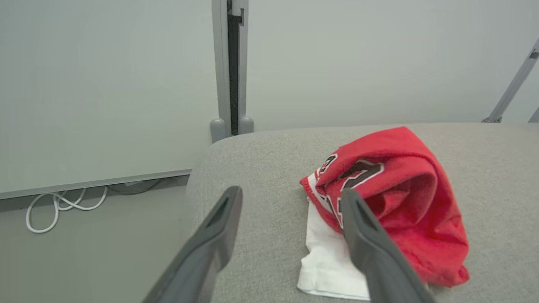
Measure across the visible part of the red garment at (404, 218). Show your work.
Physical size: about 15.3 cm
Edges: (344, 145), (458, 284)
Size in the image = sqrt((458 - 344)^2 + (284 - 145)^2) = 180 px
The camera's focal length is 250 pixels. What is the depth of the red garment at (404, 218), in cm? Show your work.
Depth = focal length * physical size / size in the image = 250 * 15.3 / 180 = 21.2 cm
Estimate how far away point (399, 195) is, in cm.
19.5
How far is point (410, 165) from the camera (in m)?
0.191
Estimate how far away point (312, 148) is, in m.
0.398
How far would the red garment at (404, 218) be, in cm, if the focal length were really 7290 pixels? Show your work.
Depth = focal length * physical size / size in the image = 7290 * 15.3 / 180 = 619.6 cm
